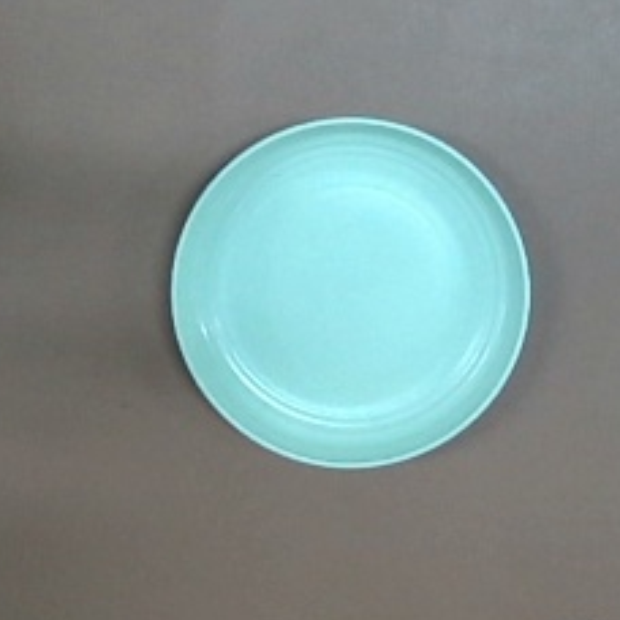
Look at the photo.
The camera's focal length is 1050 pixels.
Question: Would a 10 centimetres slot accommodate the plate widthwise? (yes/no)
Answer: no

